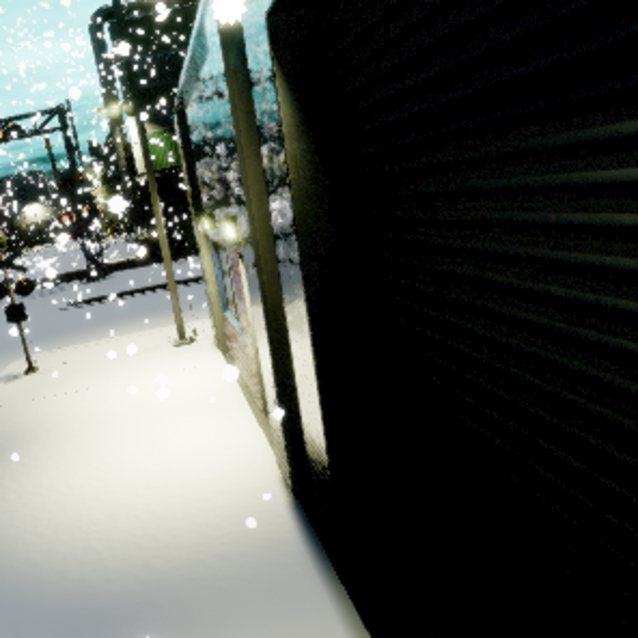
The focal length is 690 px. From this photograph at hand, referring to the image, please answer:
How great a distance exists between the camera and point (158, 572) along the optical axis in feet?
19.5

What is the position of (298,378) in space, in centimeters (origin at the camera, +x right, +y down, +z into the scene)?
(-24, 61, 684)

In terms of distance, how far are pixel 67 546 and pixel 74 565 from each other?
1.54 feet

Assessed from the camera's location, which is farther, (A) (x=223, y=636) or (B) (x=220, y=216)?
(B) (x=220, y=216)

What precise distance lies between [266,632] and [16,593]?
2.56m

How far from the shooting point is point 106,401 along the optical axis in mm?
12027

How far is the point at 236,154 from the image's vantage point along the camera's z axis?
6.71 meters

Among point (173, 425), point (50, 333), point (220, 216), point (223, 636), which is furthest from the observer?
point (50, 333)

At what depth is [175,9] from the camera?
46427mm

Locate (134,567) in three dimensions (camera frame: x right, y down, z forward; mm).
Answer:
(-1736, 2351, 6066)

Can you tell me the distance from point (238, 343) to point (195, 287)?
16.6 metres

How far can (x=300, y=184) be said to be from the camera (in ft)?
18.6

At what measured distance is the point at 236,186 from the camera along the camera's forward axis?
713cm

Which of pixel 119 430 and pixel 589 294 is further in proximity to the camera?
pixel 119 430

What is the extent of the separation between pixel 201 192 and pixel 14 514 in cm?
818

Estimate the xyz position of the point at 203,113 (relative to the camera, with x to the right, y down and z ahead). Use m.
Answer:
(-1.85, -3.08, 10.88)

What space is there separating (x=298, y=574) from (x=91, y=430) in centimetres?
592

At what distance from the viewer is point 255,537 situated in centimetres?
644

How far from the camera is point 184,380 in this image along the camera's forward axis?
12760mm

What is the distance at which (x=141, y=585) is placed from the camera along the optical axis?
576cm

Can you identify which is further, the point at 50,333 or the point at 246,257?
the point at 50,333

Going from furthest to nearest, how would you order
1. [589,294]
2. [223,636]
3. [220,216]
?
[220,216] > [223,636] > [589,294]

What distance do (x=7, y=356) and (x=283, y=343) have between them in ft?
51.5
